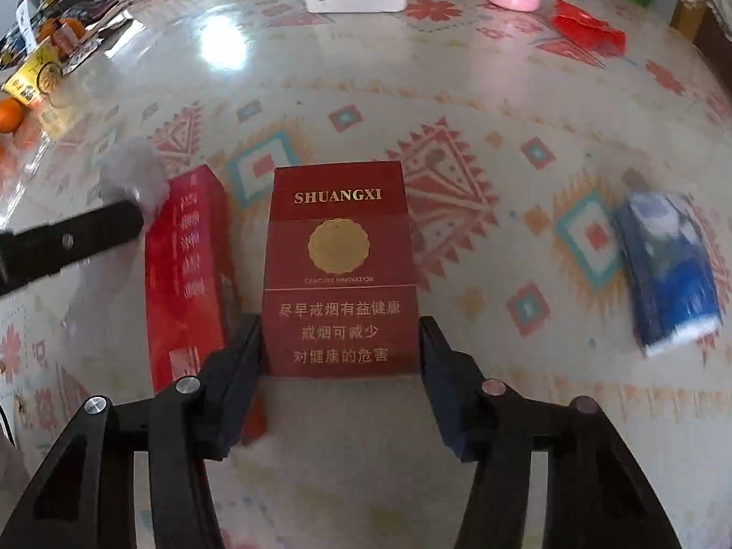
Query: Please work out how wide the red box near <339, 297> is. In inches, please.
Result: about 1.9 in
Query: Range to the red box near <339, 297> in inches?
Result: about 4.0 in
